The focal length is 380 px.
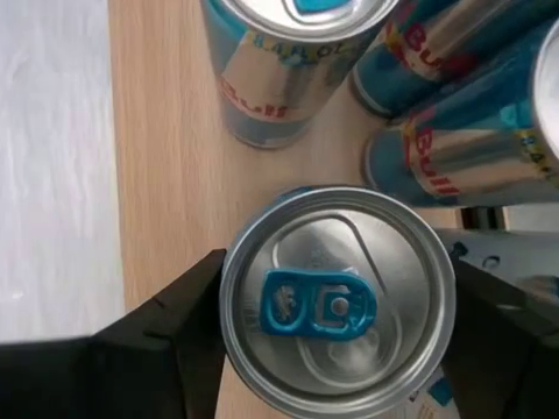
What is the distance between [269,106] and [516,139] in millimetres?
78

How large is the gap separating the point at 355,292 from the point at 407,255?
0.60 inches

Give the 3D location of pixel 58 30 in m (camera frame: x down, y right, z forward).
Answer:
(-0.121, -0.149, 0.256)

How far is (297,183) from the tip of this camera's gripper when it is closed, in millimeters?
116

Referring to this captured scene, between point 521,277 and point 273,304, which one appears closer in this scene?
point 273,304

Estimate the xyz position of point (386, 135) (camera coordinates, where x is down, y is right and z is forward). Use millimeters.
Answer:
(-38, 55, 194)

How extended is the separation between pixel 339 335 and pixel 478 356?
30 mm

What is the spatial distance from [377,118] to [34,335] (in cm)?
25.9

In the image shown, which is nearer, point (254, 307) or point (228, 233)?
point (254, 307)

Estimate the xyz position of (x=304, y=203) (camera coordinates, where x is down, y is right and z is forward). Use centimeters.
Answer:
(-0.1, 0.6, 8.7)

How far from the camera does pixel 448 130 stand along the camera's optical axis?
0.440ft

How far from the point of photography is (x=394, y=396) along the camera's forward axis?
0.273 feet

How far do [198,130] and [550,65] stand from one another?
0.558ft

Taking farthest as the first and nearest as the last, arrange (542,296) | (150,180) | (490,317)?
(150,180) > (542,296) > (490,317)

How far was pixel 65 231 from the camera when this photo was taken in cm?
25.2

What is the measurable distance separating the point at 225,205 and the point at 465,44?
141 millimetres

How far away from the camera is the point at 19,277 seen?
0.248 meters

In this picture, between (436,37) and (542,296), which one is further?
(436,37)

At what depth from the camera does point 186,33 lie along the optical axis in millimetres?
219

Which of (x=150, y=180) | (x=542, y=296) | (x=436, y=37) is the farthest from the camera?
(x=150, y=180)

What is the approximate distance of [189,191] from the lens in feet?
0.709

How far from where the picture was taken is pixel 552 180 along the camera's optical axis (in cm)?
10.3

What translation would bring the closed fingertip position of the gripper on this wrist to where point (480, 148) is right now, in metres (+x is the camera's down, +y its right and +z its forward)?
(-0.038, 0.051, 0.011)

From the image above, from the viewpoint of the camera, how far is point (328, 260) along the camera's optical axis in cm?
8.7

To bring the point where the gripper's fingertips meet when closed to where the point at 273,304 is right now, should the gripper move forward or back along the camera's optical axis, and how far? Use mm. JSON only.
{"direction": "back", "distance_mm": 24}

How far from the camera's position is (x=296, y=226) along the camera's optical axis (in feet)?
0.288

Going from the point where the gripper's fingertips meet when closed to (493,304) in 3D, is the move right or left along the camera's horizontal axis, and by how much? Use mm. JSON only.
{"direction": "right", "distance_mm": 30}
